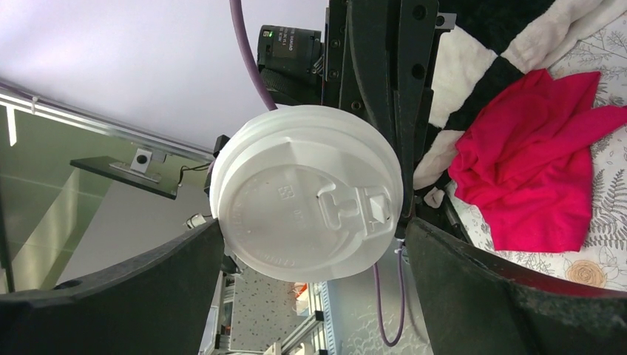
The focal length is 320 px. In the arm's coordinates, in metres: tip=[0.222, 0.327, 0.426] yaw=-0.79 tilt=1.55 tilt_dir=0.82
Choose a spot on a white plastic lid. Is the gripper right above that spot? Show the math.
White plastic lid: at (305, 192)
Spot straight below the gripper: (314, 220)
Error right in the image ≈ 0.021 m (measured in the arm's xy plane; from this camera angle, the point appears left of the landing spot)
Error up in the image ≈ -0.002 m
Image right, in the arm's axes = (cos(yaw), sin(yaw)) = (cos(-0.79), sin(-0.79)) = (0.704, -0.710)
Image up, in the arm's axes = (-sin(yaw), cos(yaw)) = (0.710, 0.704)
Move = error right × image right + error up × image up = 0.021 × (0.704, -0.710) + (-0.002) × (0.710, 0.704) = (0.013, -0.016) m
Target = tip + move = (0.222, 0.327) + (0.013, -0.016) = (0.235, 0.311) m
Distance to move = √(0.013² + (-0.016)²) = 0.021 m
Lined up (within 0.02 m)? 0.021 ≥ 0.02, so no
